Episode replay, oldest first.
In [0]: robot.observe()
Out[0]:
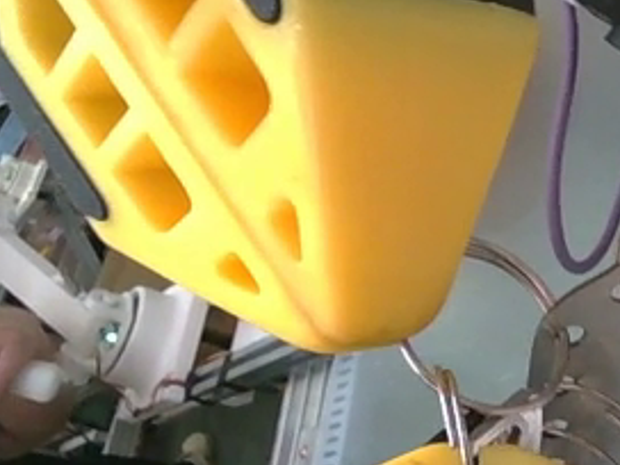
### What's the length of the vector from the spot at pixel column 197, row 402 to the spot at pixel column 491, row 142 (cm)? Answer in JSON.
{"value_cm": 91.9}

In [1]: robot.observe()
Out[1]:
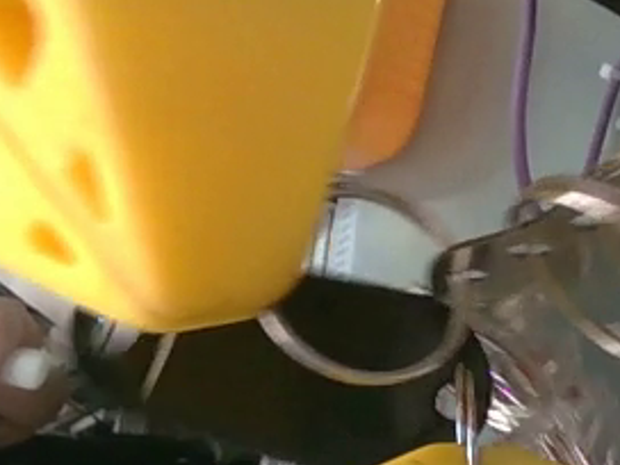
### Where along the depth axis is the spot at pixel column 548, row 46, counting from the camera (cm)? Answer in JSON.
{"value_cm": 57.2}

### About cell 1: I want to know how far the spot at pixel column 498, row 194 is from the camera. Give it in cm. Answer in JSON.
{"value_cm": 57.7}

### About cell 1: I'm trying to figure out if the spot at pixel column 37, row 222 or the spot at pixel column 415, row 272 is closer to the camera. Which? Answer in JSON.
{"value": "spot at pixel column 37, row 222"}

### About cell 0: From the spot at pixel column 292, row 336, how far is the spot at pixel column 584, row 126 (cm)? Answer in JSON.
{"value_cm": 51.1}

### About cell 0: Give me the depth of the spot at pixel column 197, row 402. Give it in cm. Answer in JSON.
{"value_cm": 98.6}

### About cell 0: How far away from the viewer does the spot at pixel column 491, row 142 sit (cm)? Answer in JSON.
{"value_cm": 9.6}

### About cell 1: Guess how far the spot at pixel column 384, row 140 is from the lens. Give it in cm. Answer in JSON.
{"value_cm": 69.8}

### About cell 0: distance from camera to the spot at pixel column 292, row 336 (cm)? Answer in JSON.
{"value_cm": 9.7}

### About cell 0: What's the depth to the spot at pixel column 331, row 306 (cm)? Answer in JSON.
{"value_cm": 9.2}

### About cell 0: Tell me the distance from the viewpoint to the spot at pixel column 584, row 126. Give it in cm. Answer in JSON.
{"value_cm": 56.7}

